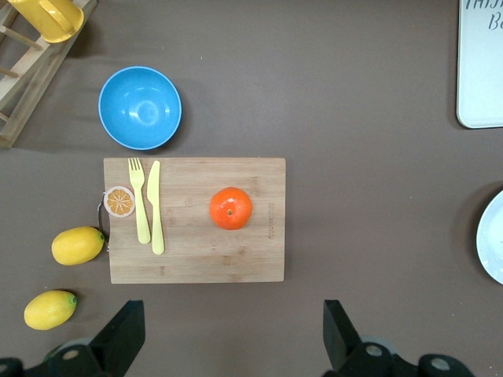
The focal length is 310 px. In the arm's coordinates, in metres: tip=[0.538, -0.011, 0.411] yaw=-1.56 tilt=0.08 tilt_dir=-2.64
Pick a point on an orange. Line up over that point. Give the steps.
Orange: at (231, 207)
Where the gripper would land: (240, 195)
Gap right in the image ≈ -0.015 m
Gap up in the image ≈ -0.017 m
Image right, in the arm's axes = (cos(yaw), sin(yaw)) = (cos(-1.56), sin(-1.56)) = (0.011, -1.000)
Image up, in the arm's axes = (-sin(yaw), cos(yaw)) = (1.000, 0.011)
Move = gap right × image right + gap up × image up = -0.015 × (0.011, -1.000) + (-0.017) × (1.000, 0.011) = (-0.017, 0.015) m
Target = tip + move = (0.538, -0.011) + (-0.017, 0.015) = (0.521, 0.004) m
Length of the move = √((-0.017)² + 0.015²) = 0.023 m
Already lined up (within 0.02 m)? 0.023 ≥ 0.02, so no
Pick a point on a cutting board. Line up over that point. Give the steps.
Cutting board: at (203, 253)
Where the gripper would land: (240, 195)
Gap right in the image ≈ -0.074 m
Gap up in the image ≈ -0.114 m
Image right, in the arm's axes = (cos(yaw), sin(yaw)) = (cos(-1.56), sin(-1.56)) = (0.011, -1.000)
Image up, in the arm's axes = (-sin(yaw), cos(yaw)) = (1.000, 0.011)
Move = gap right × image right + gap up × image up = -0.074 × (0.011, -1.000) + (-0.114) × (1.000, 0.011) = (-0.115, 0.073) m
Target = tip + move = (0.538, -0.011) + (-0.115, 0.073) = (0.423, 0.062) m
Length of the move = √((-0.115)² + 0.073²) = 0.136 m
Already lined up (within 0.02 m)? 0.136 ≥ 0.02, so no
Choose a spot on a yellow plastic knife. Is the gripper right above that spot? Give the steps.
Yellow plastic knife: at (152, 188)
Where the gripper would land: (240, 195)
Gap right in the image ≈ -0.159 m
Gap up in the image ≈ 0.012 m
Image right, in the arm's axes = (cos(yaw), sin(yaw)) = (cos(-1.56), sin(-1.56)) = (0.011, -1.000)
Image up, in the arm's axes = (-sin(yaw), cos(yaw)) = (1.000, 0.011)
Move = gap right × image right + gap up × image up = -0.159 × (0.011, -1.000) + 0.012 × (1.000, 0.011) = (0.010, 0.159) m
Target = tip + move = (0.538, -0.011) + (0.010, 0.159) = (0.548, 0.148) m
Length of the move = √(0.010² + 0.159²) = 0.159 m
Lined up (within 0.02 m)? 0.159 ≥ 0.02, so no
